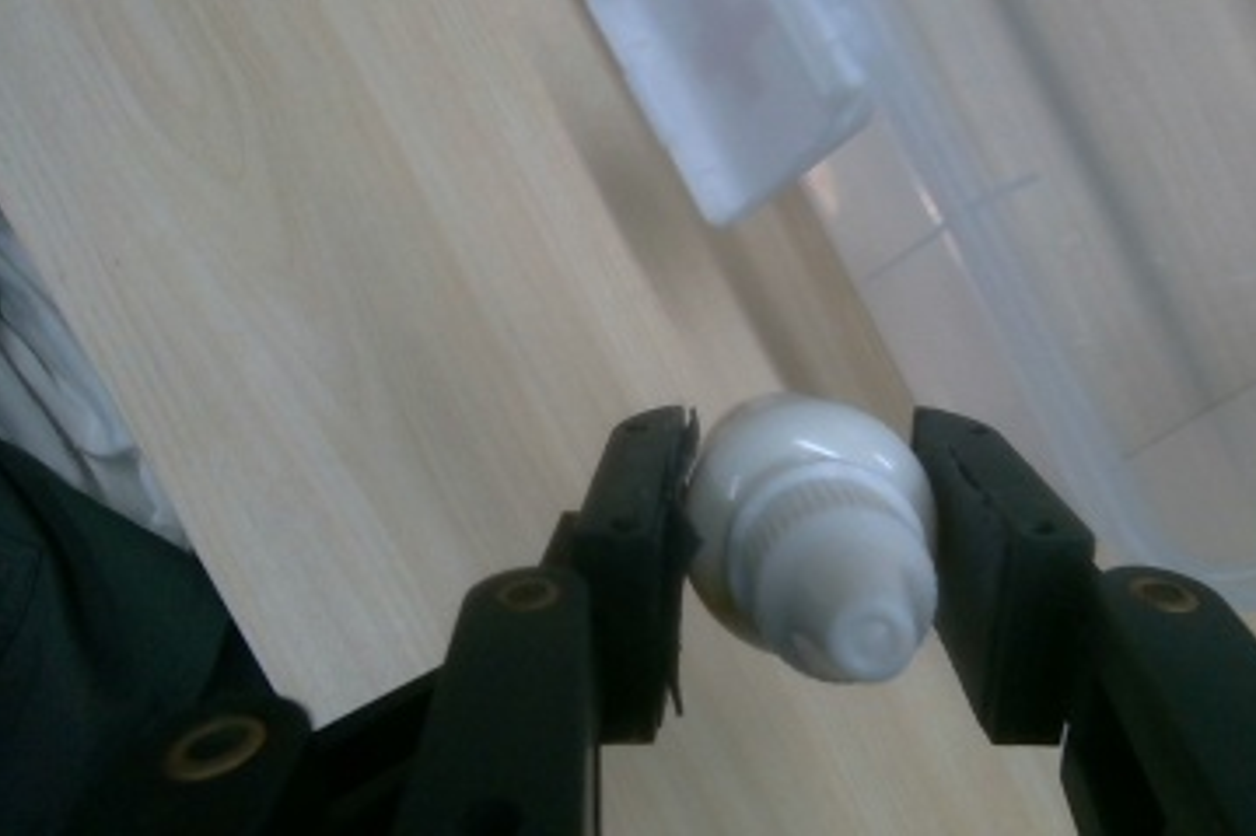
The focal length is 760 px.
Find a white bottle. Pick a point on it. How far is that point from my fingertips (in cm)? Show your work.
Where the fingertips would meet: at (786, 460), depth ≈ 11.2 cm
White bottle: at (806, 494), depth ≈ 8.0 cm
Ahead = object depth − fingertip depth = 8.0 − 11.2 = -3.2 cm
Right of the fingertips ≈ 0.0 cm
Down from the fingertips ≈ 0.2 cm
Distance = √(ahead² + right² + down²) = √((-3.2)² + 0.0² + 0.2²) = 3.2 cm
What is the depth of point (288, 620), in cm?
22.8
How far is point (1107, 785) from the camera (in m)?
0.066
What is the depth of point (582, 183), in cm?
23.4
